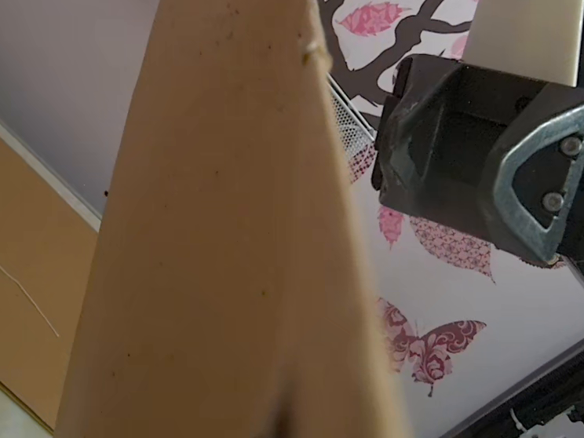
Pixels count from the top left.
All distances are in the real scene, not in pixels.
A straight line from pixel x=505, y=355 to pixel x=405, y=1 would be 49.6 centimeters long.
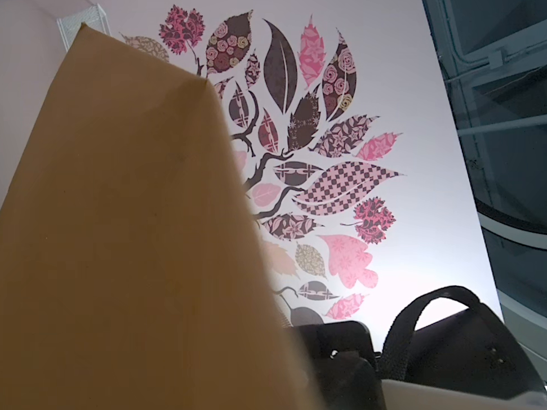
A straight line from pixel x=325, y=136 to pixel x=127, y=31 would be 42.2 centimeters long.
